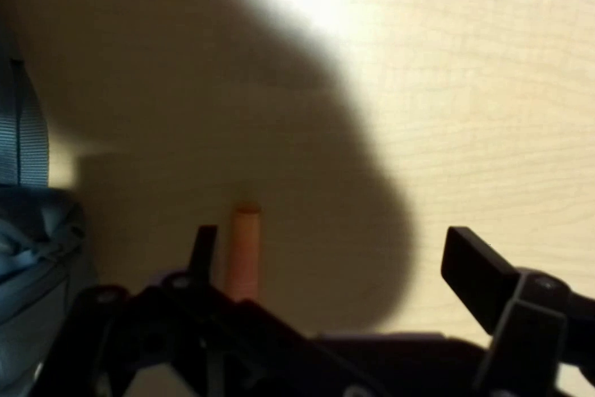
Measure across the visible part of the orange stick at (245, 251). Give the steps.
Physical span: about 2.1 cm
Edge pixels: (229, 251), (259, 252)
Span in pixels = sqrt((259 - 229)^2 + (252 - 251)^2) = 30 px
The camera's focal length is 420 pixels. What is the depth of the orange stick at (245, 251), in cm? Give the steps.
Depth = focal length * physical span / span in pixels = 420 * 2.1 / 30 = 29.4 cm
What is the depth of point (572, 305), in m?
0.111
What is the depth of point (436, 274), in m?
0.308
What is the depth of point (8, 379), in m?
0.168
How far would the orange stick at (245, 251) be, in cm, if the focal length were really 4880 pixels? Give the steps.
Depth = focal length * physical span / span in pixels = 4880 * 2.1 / 30 = 341.6 cm
